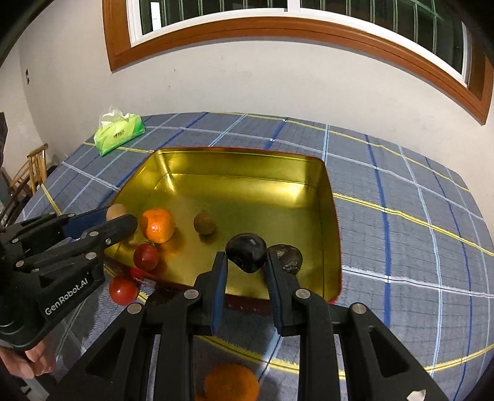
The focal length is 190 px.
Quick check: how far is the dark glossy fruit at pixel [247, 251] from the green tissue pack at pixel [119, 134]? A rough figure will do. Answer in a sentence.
In the real scene, the dark glossy fruit at pixel [247, 251] and the green tissue pack at pixel [119, 134] are separated by 45 cm, point to point.

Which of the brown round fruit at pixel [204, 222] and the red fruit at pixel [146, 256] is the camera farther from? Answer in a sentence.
For the brown round fruit at pixel [204, 222] versus the red fruit at pixel [146, 256], the deeper object is the brown round fruit.

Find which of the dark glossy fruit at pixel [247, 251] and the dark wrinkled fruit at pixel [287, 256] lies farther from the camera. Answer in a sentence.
Between the dark glossy fruit at pixel [247, 251] and the dark wrinkled fruit at pixel [287, 256], the more distant from the lens is the dark wrinkled fruit.

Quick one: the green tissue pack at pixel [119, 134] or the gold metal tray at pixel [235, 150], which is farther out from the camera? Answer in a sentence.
Between the gold metal tray at pixel [235, 150] and the green tissue pack at pixel [119, 134], the object deeper in the scene is the green tissue pack.

